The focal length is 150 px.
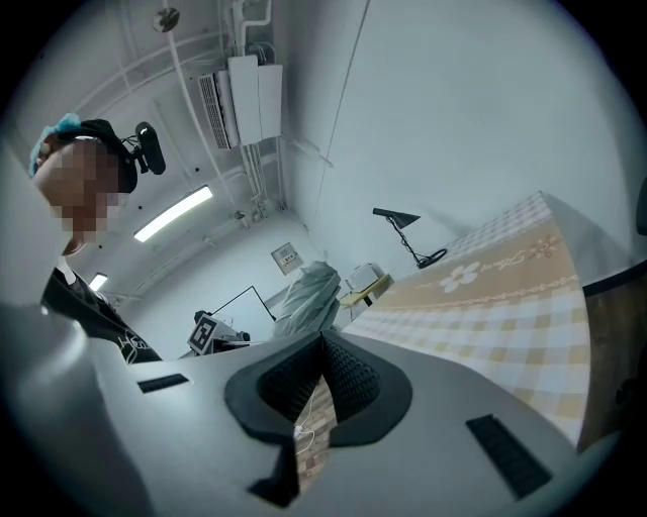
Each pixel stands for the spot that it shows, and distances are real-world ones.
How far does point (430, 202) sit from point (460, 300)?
2.775ft

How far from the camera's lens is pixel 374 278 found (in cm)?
184.6

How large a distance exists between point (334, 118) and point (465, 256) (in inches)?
59.85

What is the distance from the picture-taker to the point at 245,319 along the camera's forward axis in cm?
215.0

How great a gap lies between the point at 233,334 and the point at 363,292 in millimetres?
1677

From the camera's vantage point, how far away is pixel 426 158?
77.7cm

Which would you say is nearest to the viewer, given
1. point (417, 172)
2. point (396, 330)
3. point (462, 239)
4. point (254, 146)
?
point (396, 330)

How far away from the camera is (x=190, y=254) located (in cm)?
256.1

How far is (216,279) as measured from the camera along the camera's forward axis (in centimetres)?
264.0

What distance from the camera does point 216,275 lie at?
8.737 feet

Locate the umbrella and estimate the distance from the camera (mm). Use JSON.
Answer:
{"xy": [309, 287], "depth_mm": 229}

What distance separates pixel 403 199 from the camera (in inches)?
43.78

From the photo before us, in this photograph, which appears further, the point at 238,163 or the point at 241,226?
the point at 241,226

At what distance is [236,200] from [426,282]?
3.07 metres

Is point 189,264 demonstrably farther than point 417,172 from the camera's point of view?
Yes

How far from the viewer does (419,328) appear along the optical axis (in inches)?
16.65

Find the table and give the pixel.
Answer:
(486, 302)

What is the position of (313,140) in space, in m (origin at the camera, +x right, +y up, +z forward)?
(-0.110, 1.369, 1.530)

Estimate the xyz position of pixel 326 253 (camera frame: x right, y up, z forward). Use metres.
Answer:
(0.056, 0.079, 3.176)
